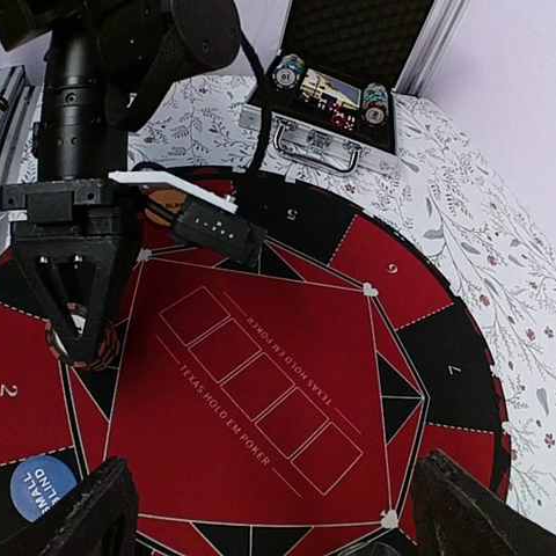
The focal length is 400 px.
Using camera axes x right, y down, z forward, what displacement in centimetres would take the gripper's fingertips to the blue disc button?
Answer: -14.8, 8.1, 10.9
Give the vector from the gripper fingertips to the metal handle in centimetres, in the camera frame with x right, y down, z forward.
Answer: 3.5, -19.2, 35.9
